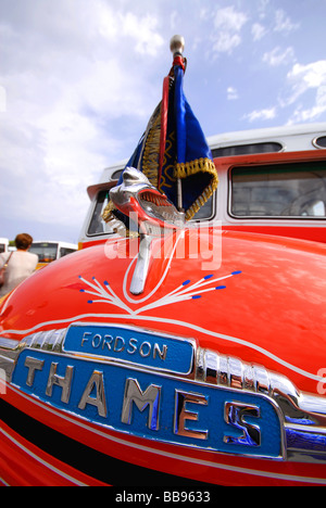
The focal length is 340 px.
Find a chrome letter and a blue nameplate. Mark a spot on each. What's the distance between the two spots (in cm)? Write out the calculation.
Chrome letter: at (141, 403), depth ≈ 43.3 cm
Blue nameplate: at (132, 346), depth ≈ 46.0 cm
Gap across the image ≈ 6.7 cm
Depth gap = 46.0 − 43.3 = 2.7 cm
Total distance = √(gap across the image² + depth gap²) = √(6.7² + 2.7²) = 7.2 cm
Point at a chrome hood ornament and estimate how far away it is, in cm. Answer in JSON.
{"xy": [145, 217], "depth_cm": 63.5}
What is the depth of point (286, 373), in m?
0.409
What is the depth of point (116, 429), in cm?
43.9
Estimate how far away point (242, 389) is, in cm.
40.7
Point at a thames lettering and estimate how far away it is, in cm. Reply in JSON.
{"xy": [141, 401], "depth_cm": 43.3}
